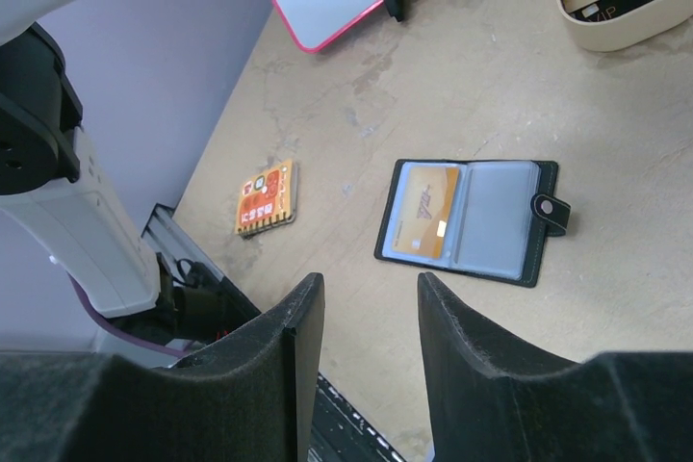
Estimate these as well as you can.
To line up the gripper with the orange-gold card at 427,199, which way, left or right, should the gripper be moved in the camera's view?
right

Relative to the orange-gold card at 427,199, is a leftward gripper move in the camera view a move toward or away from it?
away from

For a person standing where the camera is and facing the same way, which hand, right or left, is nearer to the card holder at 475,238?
right

